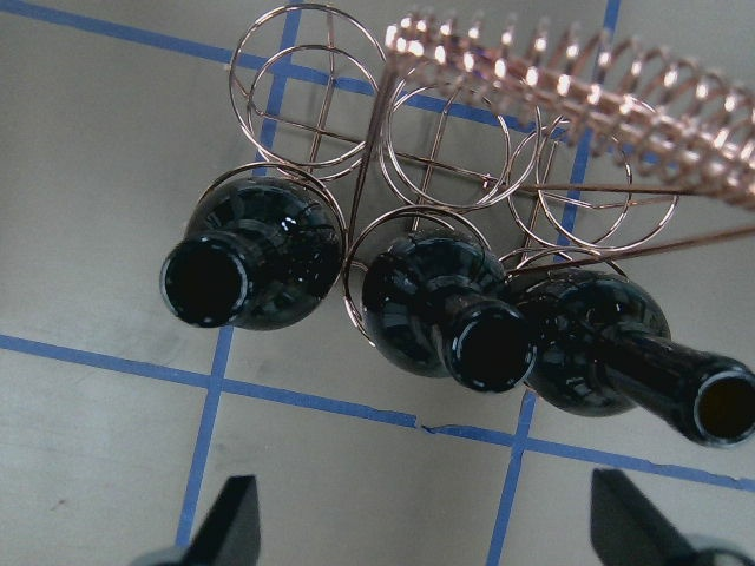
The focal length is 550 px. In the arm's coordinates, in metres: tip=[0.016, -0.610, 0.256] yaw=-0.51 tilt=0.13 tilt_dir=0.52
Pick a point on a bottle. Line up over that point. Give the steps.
Bottle: pixel (257, 260)
Spot straight below the gripper: (375, 365)
Gap right in the image: about -0.048 m
Gap up in the image: about 0.067 m
Image right, in the arm's axes = (cos(yaw), sin(yaw)) = (cos(-0.51), sin(-0.51)) = (0.873, -0.488)
Image up, in the arm's axes = (-sin(yaw), cos(yaw)) = (0.488, 0.873)
Move = gap right * image right + gap up * image up = -0.048 * (0.873, -0.488) + 0.067 * (0.488, 0.873) = (-0.009, 0.082) m
Target = tip + move = (0.016, -0.610) + (-0.009, 0.082) = (0.007, -0.528) m
Distance to move = sqrt((-0.009)^2 + 0.082^2) = 0.082 m
Lined up already (within 0.02 m)? 0.082 >= 0.02, so no
